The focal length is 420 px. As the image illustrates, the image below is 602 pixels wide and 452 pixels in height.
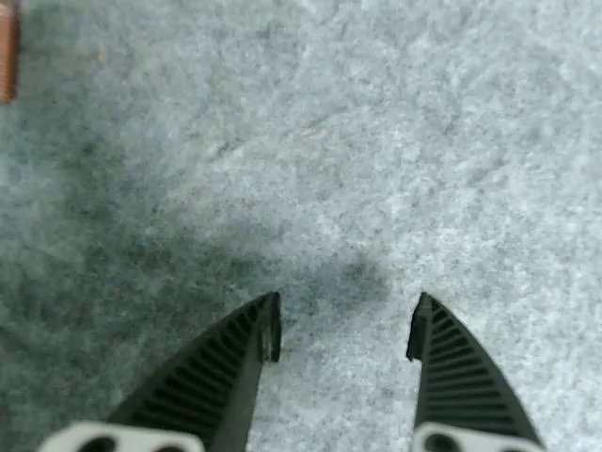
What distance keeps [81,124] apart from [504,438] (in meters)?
0.140

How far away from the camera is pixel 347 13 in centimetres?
14.8

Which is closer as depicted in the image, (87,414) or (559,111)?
(87,414)

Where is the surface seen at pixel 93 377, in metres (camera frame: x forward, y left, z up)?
(0.126, 0.065, -0.044)

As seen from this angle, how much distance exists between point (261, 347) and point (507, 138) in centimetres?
10.9

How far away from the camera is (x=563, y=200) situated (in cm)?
14.8

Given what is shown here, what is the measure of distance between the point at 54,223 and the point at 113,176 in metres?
0.022

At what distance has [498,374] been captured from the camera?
90 mm

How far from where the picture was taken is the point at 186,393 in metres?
0.085

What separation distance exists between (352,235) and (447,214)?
0.034m

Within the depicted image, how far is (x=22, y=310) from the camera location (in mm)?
127

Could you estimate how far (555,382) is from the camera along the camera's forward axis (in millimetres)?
139

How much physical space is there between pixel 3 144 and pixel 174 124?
0.171 ft

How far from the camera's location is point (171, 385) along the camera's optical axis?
87 mm

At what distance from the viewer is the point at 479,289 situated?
0.142 m

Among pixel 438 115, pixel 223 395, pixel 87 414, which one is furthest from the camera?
pixel 438 115

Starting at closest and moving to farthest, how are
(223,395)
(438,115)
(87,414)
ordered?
(223,395) < (87,414) < (438,115)

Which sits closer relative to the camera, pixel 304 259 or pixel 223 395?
pixel 223 395

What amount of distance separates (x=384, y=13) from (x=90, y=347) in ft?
0.475

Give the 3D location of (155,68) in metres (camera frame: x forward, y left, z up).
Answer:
(0.139, 0.051, 0.051)

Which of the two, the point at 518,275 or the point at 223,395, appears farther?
the point at 518,275

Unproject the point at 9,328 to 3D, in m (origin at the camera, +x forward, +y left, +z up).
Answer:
(0.126, 0.090, -0.030)

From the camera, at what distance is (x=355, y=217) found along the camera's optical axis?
14.0cm
